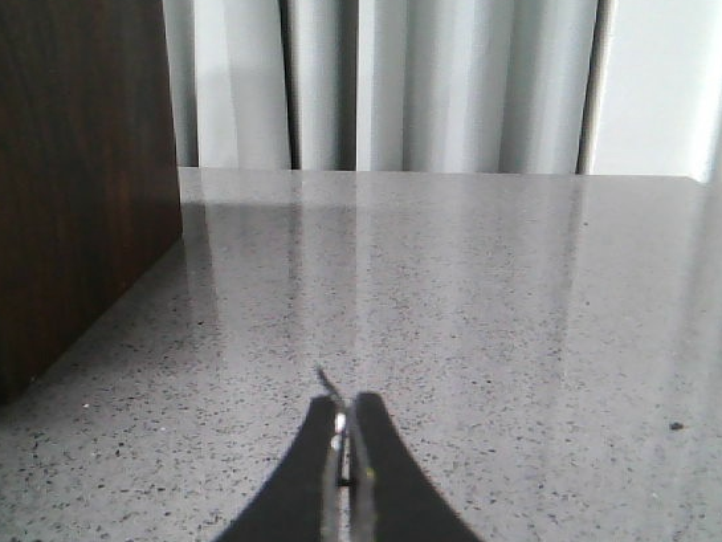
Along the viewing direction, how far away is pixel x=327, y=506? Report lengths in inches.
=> 3.1
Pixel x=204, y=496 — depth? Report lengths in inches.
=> 9.7
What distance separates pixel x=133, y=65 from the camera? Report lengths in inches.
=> 16.1
